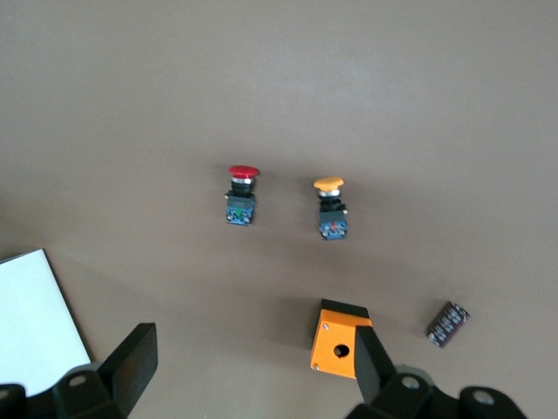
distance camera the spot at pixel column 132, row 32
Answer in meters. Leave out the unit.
0.444
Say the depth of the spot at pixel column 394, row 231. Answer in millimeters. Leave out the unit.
473
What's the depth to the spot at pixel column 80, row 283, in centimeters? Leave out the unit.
55.0
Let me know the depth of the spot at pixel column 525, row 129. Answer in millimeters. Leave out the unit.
422
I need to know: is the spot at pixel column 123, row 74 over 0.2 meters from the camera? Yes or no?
yes
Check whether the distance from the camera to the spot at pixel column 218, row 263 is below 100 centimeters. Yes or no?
yes
